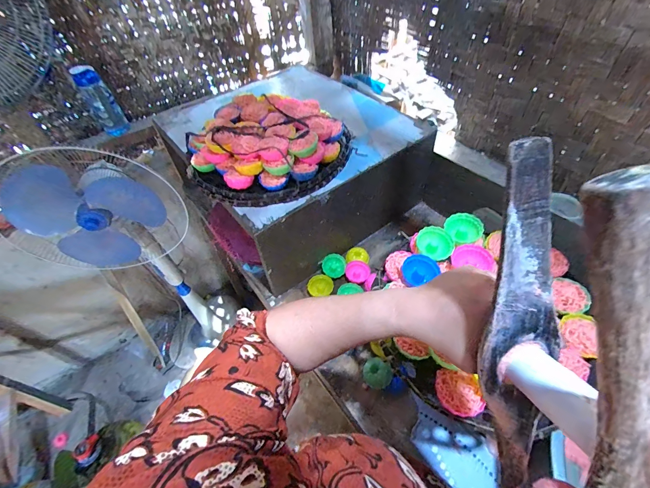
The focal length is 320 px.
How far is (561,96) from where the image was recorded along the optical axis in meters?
0.69

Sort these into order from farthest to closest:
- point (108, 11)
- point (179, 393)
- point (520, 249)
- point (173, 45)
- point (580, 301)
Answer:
1. point (173, 45)
2. point (108, 11)
3. point (580, 301)
4. point (179, 393)
5. point (520, 249)

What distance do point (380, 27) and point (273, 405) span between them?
1163 mm

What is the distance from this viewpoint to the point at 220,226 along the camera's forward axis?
97.3cm

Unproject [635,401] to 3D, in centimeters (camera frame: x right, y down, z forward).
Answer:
(11.8, 6.0, 12.1)

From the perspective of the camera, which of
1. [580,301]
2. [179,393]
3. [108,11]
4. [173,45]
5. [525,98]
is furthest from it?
[173,45]

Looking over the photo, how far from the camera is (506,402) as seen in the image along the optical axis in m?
0.25

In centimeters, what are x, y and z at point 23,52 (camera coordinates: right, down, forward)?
(-73.2, -46.6, 76.9)

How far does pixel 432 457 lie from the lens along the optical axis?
552mm

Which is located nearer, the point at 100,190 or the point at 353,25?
the point at 100,190

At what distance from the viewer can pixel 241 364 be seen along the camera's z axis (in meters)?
0.29

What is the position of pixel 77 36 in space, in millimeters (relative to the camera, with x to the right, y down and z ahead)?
(-716, -602, 917)

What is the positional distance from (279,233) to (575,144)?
0.70 meters

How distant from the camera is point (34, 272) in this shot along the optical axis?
1.05 meters

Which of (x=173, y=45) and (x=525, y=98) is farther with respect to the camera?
(x=173, y=45)

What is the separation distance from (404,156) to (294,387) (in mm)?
622

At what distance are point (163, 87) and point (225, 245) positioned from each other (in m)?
0.66

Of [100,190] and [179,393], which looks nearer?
[179,393]

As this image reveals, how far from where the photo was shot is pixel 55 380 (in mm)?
1397

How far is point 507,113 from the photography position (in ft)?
2.66

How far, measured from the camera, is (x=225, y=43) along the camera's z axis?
3.703 ft

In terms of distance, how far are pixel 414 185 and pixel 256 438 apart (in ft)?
2.57

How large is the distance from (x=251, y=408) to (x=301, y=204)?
1.444 ft
